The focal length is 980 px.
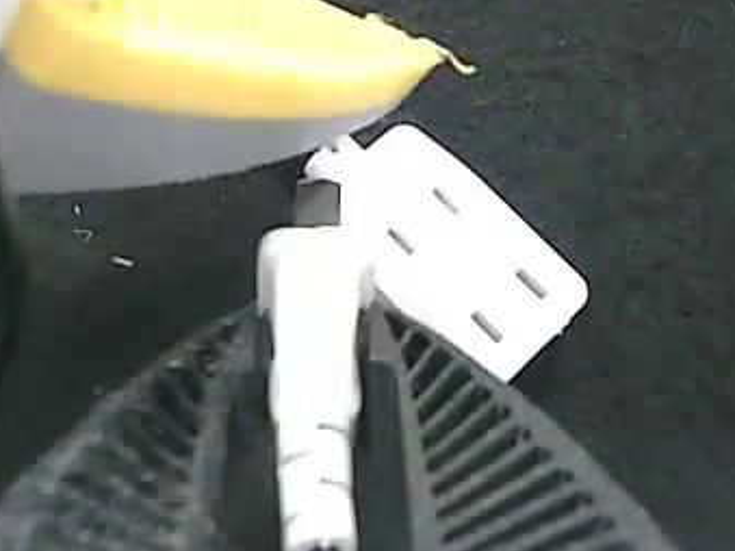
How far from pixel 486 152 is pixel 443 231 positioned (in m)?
0.04

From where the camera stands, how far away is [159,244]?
191 mm

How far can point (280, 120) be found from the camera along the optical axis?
107 mm

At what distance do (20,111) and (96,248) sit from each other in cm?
10.5

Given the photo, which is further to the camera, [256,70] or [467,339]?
[467,339]

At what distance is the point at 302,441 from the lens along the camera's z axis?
4.51 inches

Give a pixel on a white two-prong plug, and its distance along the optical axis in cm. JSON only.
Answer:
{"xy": [311, 419], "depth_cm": 11.6}

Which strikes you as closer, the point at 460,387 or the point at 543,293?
the point at 460,387

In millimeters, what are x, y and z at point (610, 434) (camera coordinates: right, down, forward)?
(45, 30, 185)

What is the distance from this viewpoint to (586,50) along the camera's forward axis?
0.22 metres

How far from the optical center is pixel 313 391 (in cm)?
11.8

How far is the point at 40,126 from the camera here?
0.291 ft

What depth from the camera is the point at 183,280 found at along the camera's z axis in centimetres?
18.9

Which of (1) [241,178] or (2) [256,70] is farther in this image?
(1) [241,178]

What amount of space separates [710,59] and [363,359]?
137 mm

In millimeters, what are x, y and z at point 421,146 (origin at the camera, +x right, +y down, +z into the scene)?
(10, -24, 181)

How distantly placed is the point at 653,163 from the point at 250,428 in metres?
0.12

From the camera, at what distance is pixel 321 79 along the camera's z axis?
0.359 feet

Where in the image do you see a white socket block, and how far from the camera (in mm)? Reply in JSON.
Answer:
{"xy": [471, 265], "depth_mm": 174}
